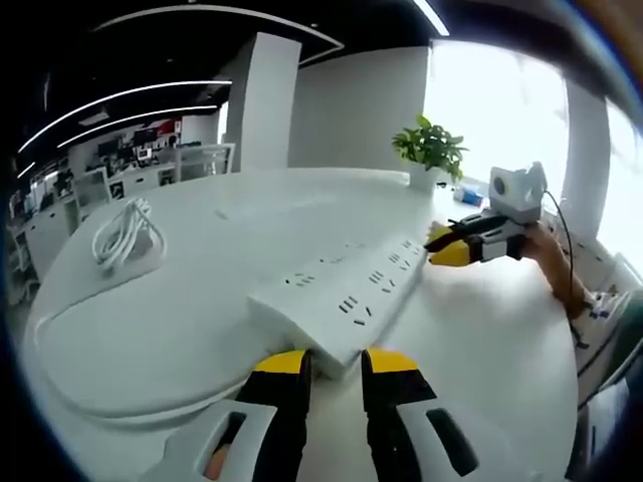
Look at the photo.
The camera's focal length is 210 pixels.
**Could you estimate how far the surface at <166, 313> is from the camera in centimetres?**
13.5

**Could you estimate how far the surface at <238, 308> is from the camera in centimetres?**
16.3

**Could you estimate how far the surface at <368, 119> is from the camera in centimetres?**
242.6

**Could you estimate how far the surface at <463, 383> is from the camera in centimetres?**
12.3

